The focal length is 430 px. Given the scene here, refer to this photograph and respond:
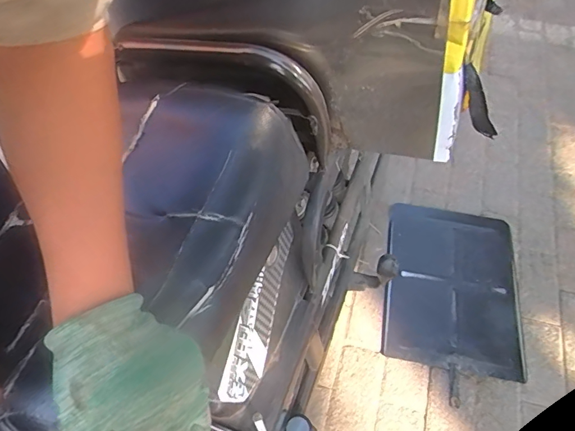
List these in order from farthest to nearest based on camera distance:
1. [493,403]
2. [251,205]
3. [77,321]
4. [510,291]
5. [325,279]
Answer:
[510,291] > [493,403] > [325,279] > [251,205] > [77,321]

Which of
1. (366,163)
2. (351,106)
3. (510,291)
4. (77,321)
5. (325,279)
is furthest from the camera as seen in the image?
(510,291)

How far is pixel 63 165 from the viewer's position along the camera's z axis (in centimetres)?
28.8

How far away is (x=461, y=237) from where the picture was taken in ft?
3.63

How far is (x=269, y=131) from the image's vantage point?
444 millimetres

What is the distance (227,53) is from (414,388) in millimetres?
790

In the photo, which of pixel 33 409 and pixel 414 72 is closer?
pixel 33 409

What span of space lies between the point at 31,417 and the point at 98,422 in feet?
0.32

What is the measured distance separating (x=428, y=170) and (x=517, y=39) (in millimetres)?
666

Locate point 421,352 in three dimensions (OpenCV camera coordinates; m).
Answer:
(0.304, 0.310, 0.976)

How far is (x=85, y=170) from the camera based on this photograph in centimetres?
29.6

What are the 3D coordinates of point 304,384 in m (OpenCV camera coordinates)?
(0.027, 0.267, 0.681)

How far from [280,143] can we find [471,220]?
2.786 feet

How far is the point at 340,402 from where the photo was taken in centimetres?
93.0

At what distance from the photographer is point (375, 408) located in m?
0.92

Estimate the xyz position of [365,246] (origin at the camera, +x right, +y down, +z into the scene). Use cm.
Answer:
(20.3, 8.1, 111.6)

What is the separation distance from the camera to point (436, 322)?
1012mm

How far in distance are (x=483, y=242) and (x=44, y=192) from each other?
1049mm

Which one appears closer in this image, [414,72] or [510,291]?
[414,72]

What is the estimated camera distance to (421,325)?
101.5cm

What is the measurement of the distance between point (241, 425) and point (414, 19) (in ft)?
1.61

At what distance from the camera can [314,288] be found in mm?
621
